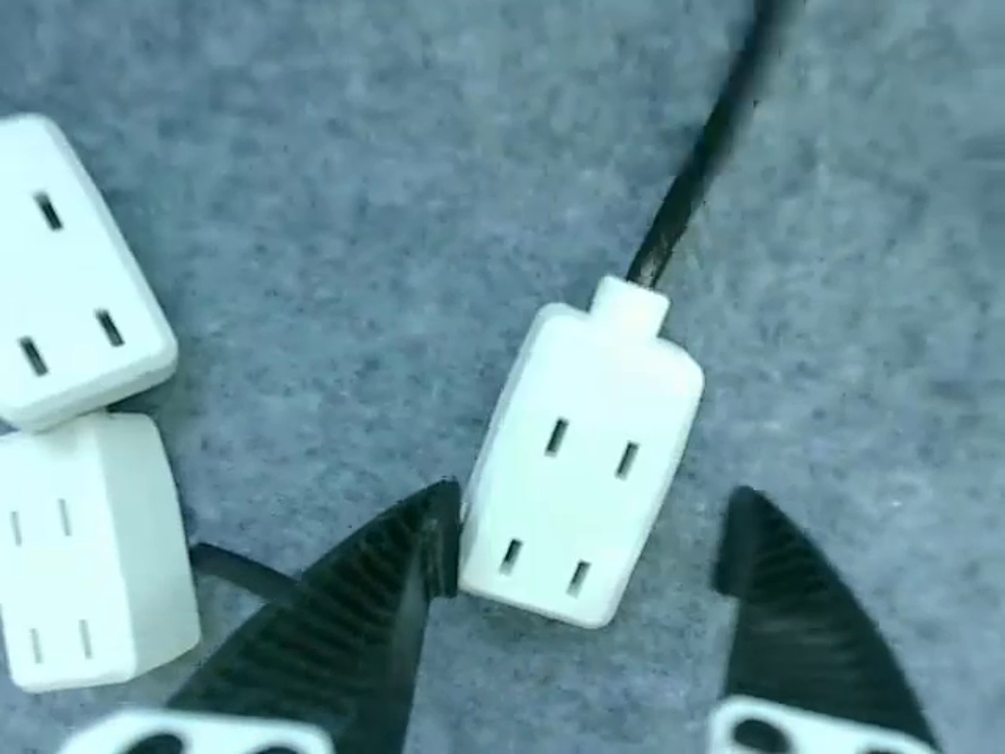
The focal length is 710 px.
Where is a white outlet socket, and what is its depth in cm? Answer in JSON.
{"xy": [580, 462], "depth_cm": 10.7}
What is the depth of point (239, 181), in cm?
12.6
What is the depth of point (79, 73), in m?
0.125
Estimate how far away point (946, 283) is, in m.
0.111
